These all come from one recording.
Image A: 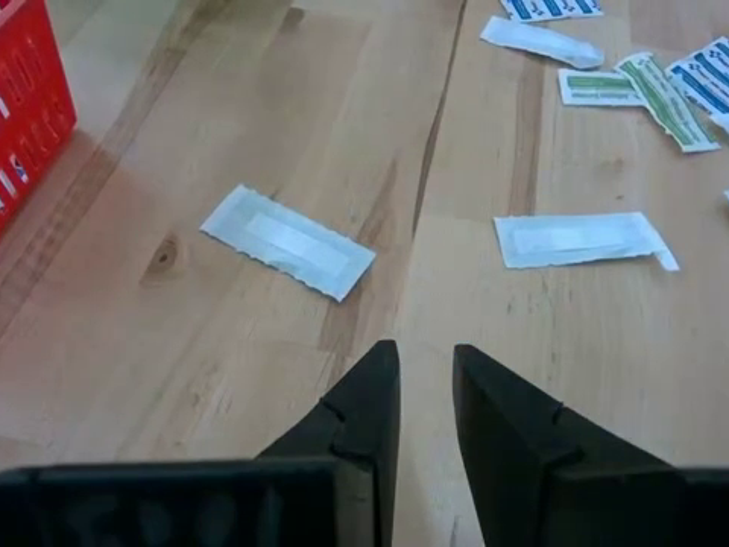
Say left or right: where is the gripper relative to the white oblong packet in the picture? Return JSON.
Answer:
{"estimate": "right"}
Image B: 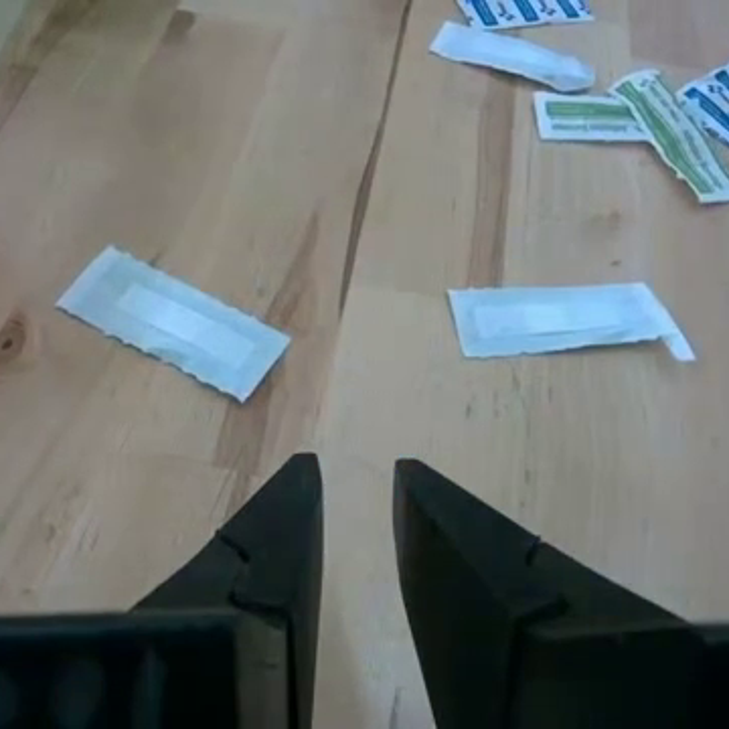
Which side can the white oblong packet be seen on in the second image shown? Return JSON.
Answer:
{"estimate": "left"}
